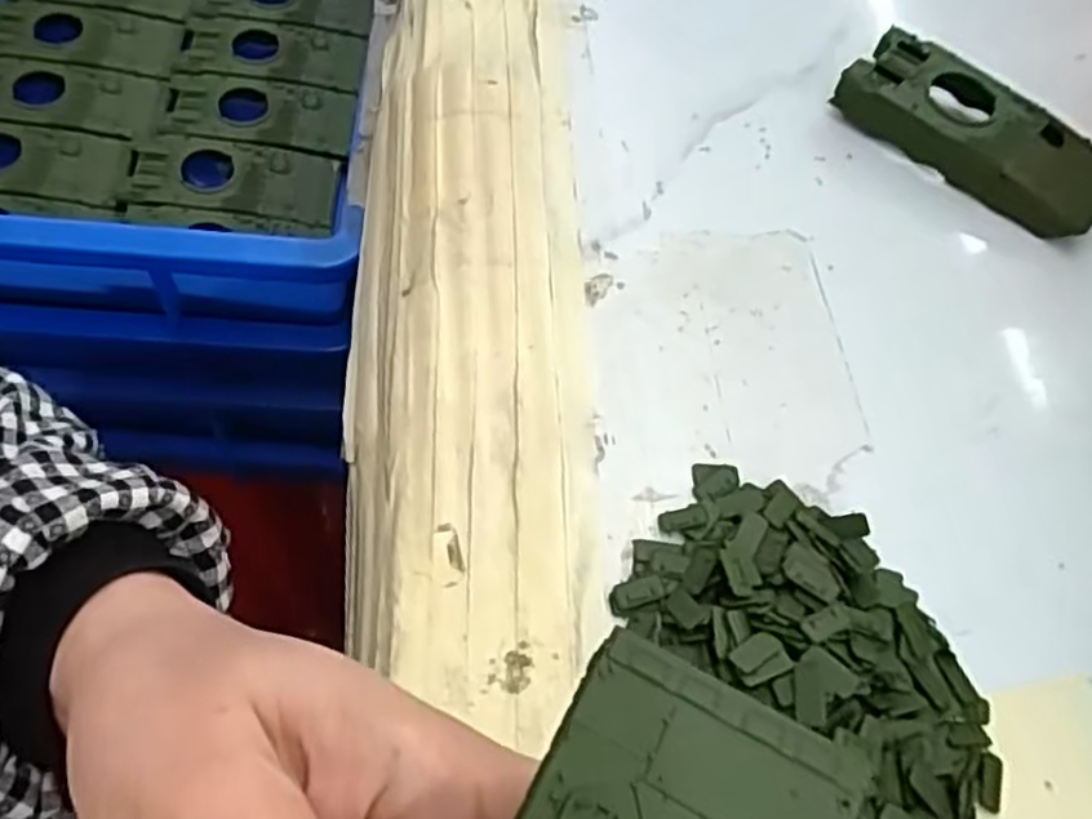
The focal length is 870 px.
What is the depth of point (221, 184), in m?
0.431
